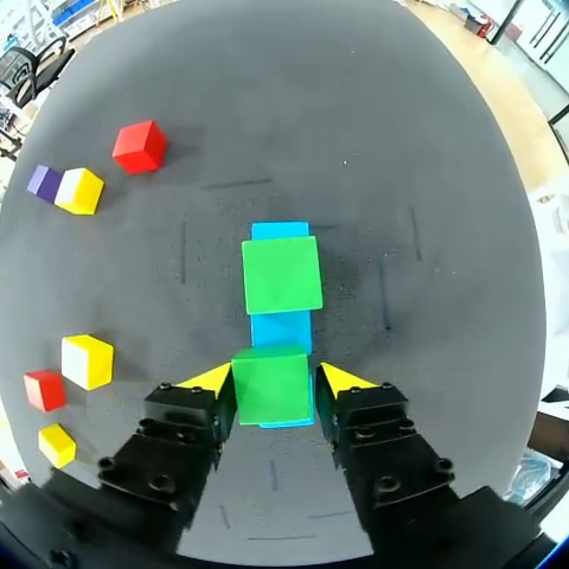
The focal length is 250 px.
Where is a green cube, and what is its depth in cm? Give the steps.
Position in the image: (281, 267)
Opposite edges: (245, 278), (319, 272)
Apparent size = √((319 − 245)² + (278 − 272)²) = 74 px
True size ≈ 2.9 cm
Depth = focal length × true size ÷ apparent size = 250 × 2.9 ÷ 74 = 9.8 cm
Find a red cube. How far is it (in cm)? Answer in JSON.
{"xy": [141, 142], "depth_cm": 13.9}
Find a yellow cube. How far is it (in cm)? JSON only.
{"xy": [85, 356], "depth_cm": 11.9}
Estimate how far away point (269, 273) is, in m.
0.098
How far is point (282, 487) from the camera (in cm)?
13.8
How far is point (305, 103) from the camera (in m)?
0.174
